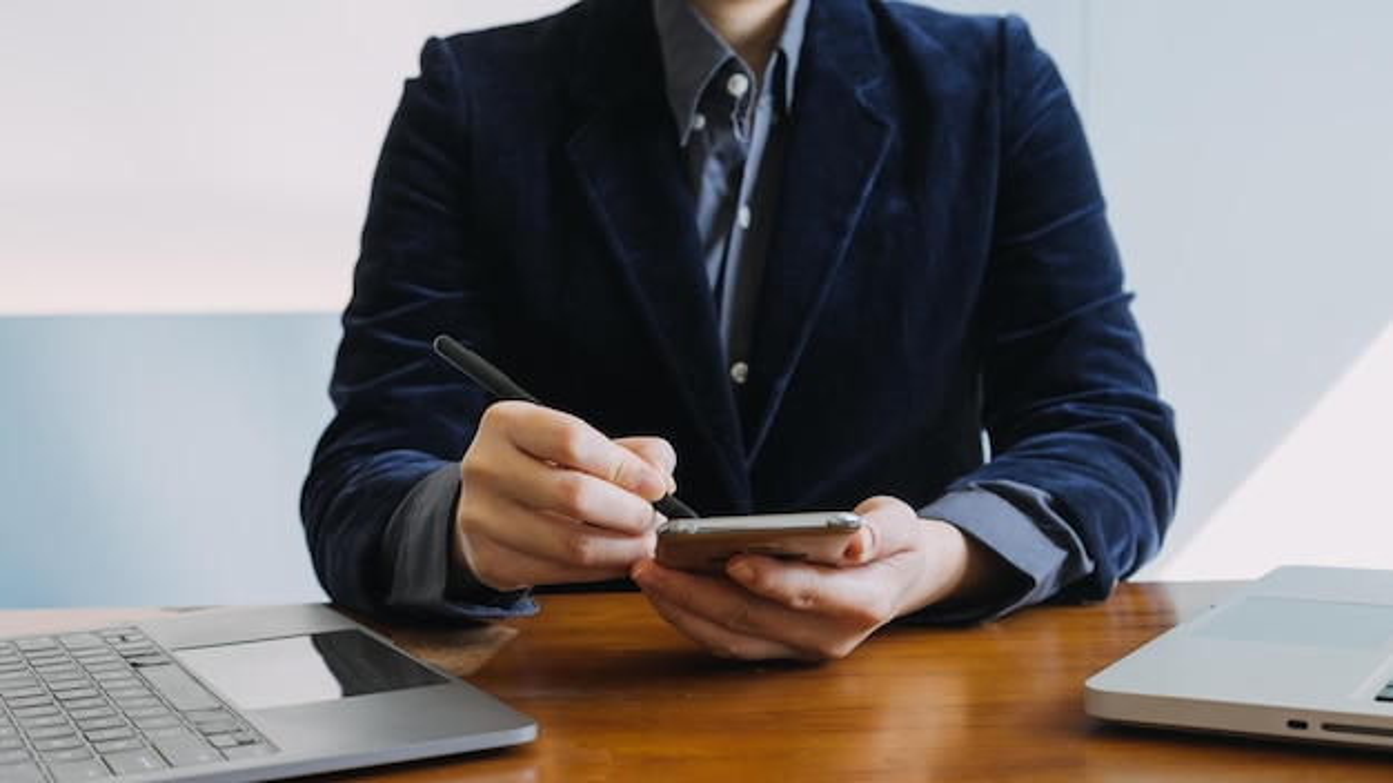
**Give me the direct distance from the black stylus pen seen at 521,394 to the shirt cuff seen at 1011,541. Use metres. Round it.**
0.29 metres

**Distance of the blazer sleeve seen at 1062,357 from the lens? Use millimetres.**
1704 millimetres

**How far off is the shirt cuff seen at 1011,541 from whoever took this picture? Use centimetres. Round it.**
146 centimetres

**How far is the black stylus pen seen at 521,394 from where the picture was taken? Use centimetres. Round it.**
138 centimetres

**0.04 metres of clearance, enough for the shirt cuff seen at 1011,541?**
no

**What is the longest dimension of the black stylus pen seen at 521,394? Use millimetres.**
167 millimetres

